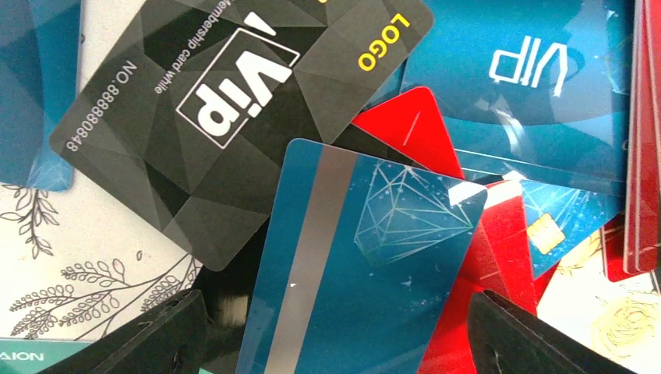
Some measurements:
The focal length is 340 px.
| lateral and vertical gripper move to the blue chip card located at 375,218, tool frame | 9 millimeters to the right, 26 millimeters up |
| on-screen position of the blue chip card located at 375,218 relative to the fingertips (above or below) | above |
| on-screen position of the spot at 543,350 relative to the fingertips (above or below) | below |
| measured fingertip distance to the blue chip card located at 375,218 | 28 millimeters |
